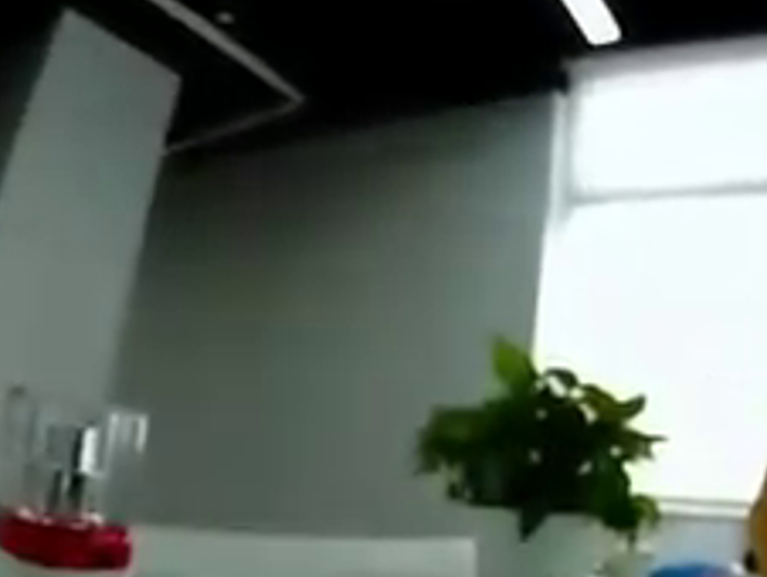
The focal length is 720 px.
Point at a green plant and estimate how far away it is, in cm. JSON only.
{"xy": [554, 446], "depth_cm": 96.5}
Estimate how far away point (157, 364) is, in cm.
361.1
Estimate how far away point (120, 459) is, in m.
0.197
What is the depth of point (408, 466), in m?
2.747
